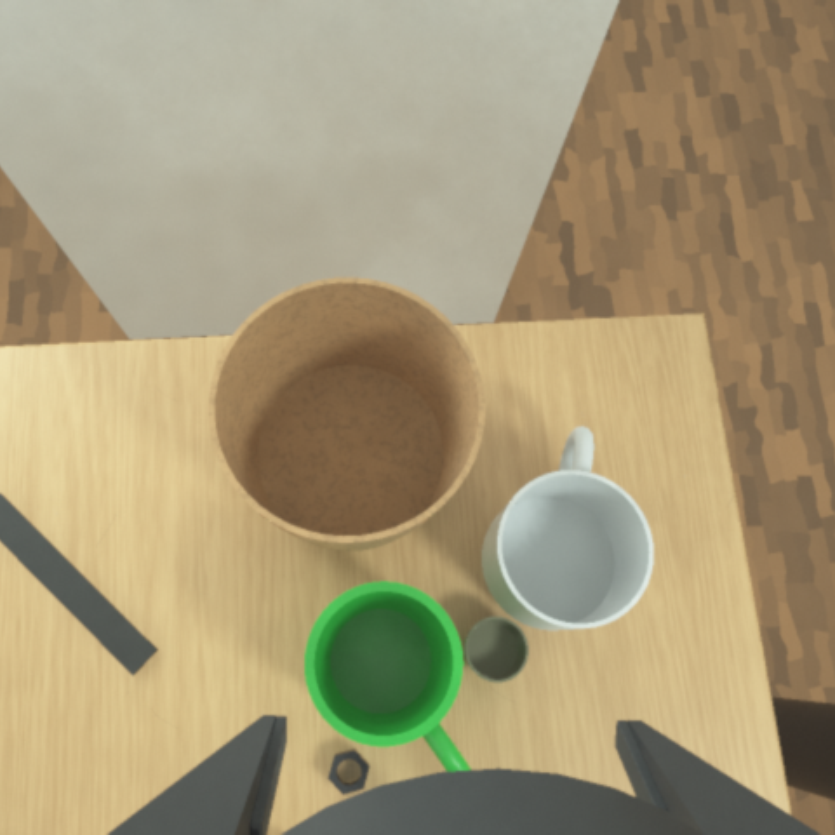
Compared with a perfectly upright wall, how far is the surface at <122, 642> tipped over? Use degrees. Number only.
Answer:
90
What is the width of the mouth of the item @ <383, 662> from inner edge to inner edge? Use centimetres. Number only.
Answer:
6
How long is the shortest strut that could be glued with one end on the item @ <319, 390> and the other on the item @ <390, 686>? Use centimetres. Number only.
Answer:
2
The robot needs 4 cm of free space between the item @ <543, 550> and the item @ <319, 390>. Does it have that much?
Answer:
no
